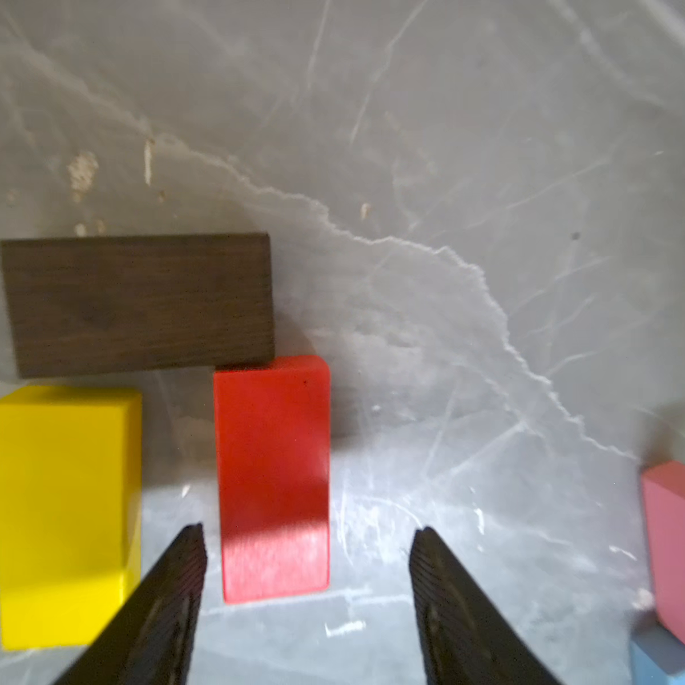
Is the breadth of the red block @ [270, 403] smaller than 0.06 m? Return a boolean.
=> true
